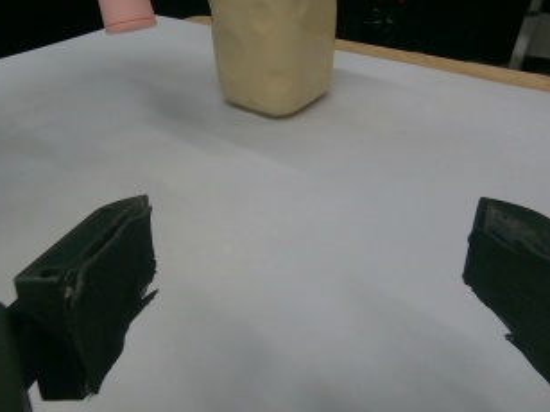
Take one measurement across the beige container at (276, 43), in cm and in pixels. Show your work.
Physical size ≈ 10.0 cm
Edge pixels: (214, 49), (334, 49)
Apparent size = 334 − 214 = 120 px
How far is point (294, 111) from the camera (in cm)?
32.6
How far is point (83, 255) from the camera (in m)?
0.07
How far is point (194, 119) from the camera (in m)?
0.34
